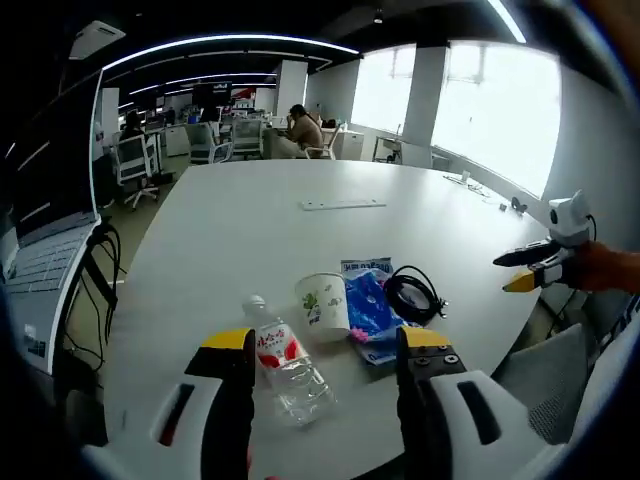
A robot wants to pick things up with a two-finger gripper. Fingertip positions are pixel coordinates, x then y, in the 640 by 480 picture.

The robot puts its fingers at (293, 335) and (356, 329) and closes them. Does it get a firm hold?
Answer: No

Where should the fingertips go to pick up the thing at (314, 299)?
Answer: [[292, 311], [351, 308]]

